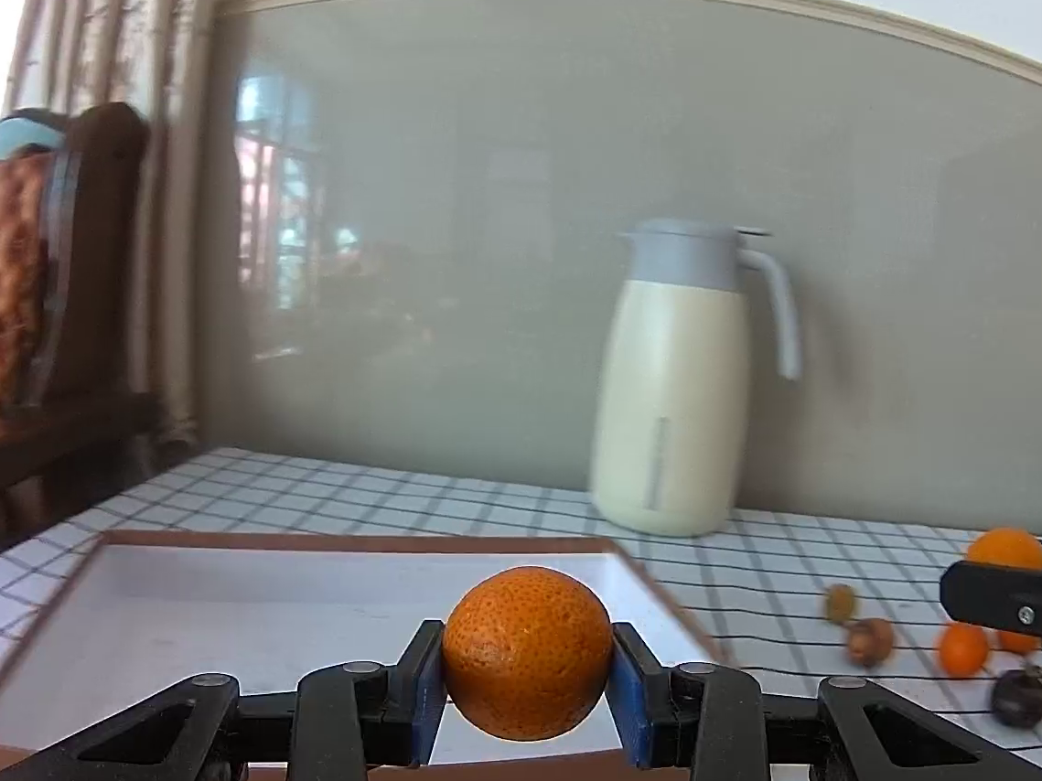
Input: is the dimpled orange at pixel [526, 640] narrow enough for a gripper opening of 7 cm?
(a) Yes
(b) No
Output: a
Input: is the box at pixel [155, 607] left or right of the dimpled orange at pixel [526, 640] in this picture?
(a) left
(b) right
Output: a
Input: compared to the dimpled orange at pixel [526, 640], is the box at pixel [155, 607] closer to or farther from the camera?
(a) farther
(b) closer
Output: a
